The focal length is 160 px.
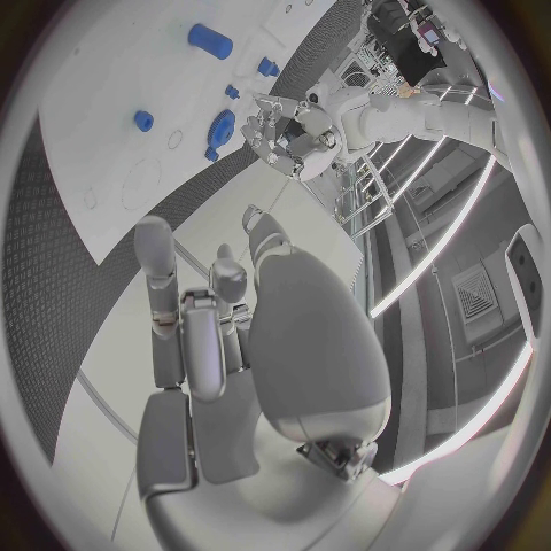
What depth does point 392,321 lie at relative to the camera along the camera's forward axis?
199.5 cm

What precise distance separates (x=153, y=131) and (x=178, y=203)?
19.2 cm

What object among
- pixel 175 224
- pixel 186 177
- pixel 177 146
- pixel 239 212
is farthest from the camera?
pixel 239 212

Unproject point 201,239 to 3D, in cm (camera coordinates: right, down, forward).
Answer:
(-49.8, -21.2, 103.7)

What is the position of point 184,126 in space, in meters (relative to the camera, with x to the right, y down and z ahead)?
(-0.113, -0.157, 0.148)

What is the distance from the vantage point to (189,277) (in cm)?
99.6

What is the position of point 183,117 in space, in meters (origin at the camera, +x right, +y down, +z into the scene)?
(-0.108, -0.157, 0.134)

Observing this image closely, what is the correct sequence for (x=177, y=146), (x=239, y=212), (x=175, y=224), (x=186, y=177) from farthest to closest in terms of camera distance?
(x=239, y=212) → (x=175, y=224) → (x=186, y=177) → (x=177, y=146)

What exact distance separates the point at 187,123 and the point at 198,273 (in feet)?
3.199

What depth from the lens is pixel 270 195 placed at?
126.8cm

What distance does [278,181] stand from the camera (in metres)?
1.283

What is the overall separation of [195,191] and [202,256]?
79.4cm

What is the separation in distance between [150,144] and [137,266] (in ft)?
0.727

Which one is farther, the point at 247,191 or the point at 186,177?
the point at 247,191

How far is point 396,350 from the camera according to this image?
175.3 centimetres

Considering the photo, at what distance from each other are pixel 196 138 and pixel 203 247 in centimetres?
93.5

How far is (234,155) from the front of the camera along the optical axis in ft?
1.280

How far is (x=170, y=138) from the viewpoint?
141 mm

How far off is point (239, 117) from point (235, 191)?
0.939m

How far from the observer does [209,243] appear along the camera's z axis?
1067 mm

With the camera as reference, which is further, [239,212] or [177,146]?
[239,212]

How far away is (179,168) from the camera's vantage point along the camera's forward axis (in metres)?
0.203

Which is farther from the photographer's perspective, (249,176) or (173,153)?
(249,176)
